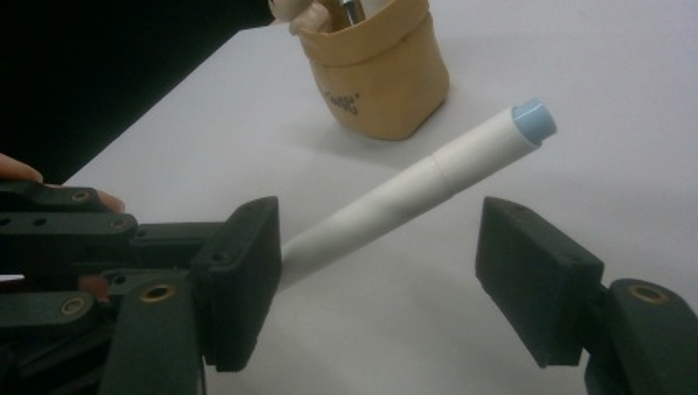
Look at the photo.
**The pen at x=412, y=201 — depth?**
9.5 cm

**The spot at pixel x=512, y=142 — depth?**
8.6 cm

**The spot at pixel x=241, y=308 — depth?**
6.8 cm

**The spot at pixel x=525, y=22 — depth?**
25.6 cm

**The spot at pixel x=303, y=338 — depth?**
16.4 cm

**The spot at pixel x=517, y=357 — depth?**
12.4 cm

